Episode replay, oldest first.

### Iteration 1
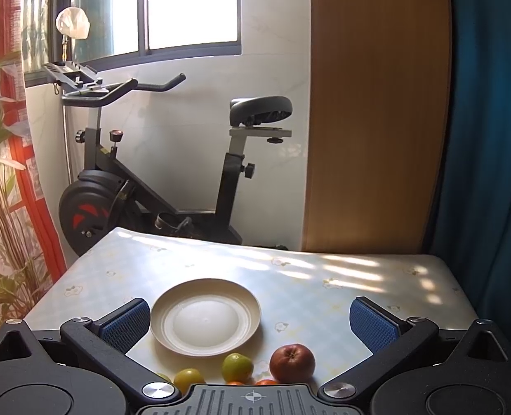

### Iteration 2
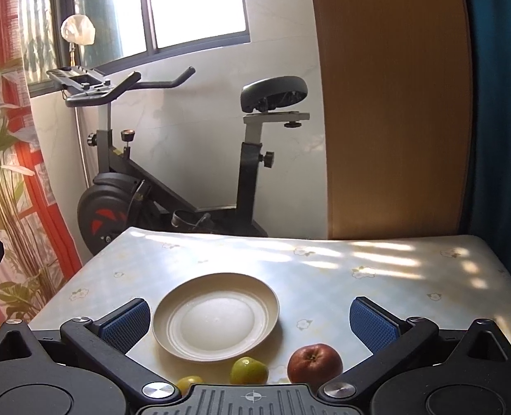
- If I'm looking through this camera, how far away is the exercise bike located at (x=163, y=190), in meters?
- 1.104 meters.
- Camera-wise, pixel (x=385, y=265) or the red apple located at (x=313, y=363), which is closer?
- The red apple located at (x=313, y=363).
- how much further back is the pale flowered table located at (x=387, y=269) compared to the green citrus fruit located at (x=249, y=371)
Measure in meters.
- 0.199 meters.
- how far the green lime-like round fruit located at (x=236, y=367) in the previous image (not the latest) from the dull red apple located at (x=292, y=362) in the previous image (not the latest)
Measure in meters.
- 0.078 meters.
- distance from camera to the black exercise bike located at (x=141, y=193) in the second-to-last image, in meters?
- 1.139 meters.
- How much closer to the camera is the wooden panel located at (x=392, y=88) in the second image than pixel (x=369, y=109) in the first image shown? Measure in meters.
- 0.087 meters.
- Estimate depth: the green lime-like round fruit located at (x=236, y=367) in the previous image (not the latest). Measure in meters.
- 0.391 meters.
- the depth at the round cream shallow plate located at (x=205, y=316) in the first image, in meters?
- 0.530 meters.
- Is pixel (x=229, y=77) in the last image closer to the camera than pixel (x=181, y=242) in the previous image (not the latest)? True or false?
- False.
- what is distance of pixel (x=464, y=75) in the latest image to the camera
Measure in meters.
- 0.463 meters.
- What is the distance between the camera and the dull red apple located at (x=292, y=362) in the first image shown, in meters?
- 0.382 meters.
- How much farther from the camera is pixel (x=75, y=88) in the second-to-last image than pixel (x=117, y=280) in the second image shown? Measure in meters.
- 0.308 meters.
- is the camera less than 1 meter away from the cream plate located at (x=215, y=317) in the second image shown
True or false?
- True.
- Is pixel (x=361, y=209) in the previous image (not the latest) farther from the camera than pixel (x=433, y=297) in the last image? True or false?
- True.
